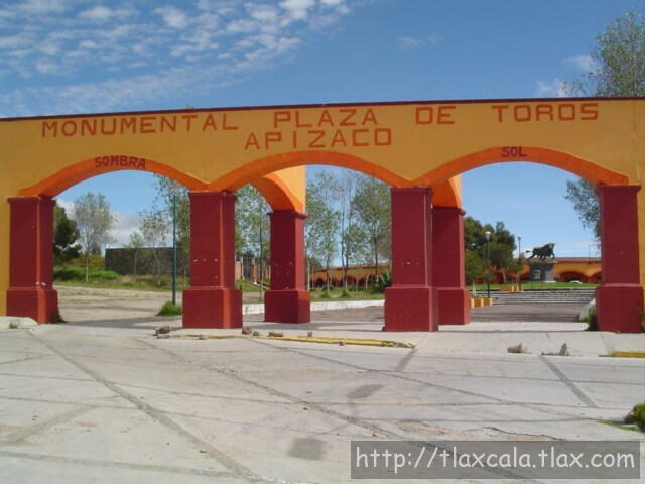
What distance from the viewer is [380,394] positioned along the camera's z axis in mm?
9211

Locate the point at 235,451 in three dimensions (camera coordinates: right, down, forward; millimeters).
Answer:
(-749, 1797, 6293)

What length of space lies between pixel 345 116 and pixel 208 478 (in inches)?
526

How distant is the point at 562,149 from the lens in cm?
1683

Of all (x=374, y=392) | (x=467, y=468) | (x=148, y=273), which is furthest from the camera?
(x=148, y=273)

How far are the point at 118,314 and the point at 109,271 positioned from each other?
28.9 metres

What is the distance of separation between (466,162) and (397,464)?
12242 mm

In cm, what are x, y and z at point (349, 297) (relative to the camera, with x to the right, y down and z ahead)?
(170, 357, 4669)

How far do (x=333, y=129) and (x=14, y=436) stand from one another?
41.0 ft

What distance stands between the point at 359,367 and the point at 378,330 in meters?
6.65

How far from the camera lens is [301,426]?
742 centimetres

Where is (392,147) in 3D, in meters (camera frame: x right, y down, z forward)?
(1.68, -2.26, 17.59)

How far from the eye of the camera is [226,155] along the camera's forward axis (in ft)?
60.3

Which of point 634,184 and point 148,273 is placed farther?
point 148,273

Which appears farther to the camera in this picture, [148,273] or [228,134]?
[148,273]

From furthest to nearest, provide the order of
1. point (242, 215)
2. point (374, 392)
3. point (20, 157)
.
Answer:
point (242, 215)
point (20, 157)
point (374, 392)

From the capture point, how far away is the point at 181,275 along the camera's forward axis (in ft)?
179

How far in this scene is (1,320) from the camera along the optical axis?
1784 centimetres

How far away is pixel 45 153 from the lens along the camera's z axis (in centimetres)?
1942

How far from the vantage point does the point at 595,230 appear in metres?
30.8

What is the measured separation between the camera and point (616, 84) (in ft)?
95.8

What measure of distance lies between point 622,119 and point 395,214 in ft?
18.3
